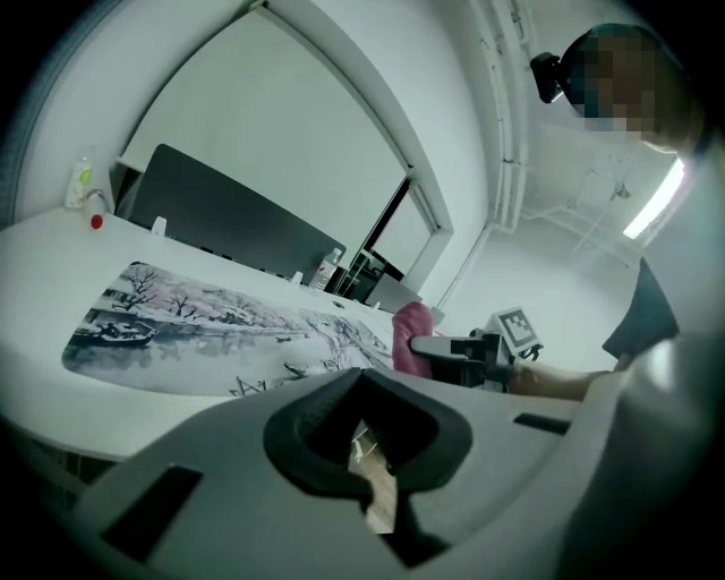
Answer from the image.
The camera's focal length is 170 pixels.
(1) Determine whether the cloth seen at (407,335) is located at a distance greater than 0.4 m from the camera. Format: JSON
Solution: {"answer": false}
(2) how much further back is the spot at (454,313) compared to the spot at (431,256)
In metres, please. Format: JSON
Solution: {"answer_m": 0.8}
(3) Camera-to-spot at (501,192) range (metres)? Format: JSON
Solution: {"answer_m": 1.8}
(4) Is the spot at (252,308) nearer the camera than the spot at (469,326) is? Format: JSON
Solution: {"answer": true}
